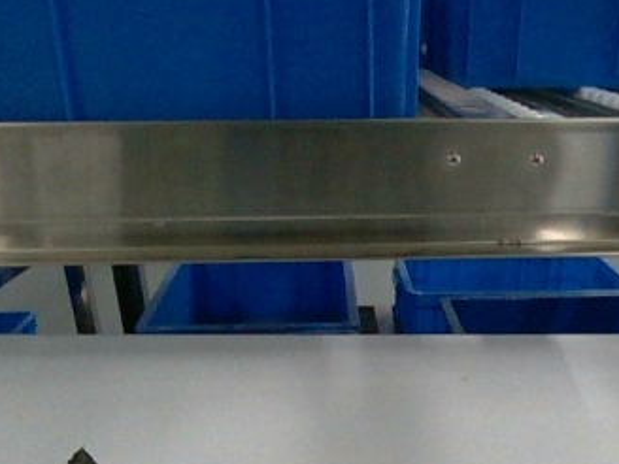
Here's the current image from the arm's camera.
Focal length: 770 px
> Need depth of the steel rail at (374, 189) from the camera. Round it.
about 53 centimetres
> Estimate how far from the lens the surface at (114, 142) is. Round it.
about 53 centimetres
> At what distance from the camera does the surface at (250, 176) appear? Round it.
about 53 centimetres
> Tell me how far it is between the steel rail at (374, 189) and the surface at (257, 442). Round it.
about 19 centimetres
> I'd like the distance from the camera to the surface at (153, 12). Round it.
about 51 centimetres
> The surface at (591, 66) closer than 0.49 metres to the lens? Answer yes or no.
no
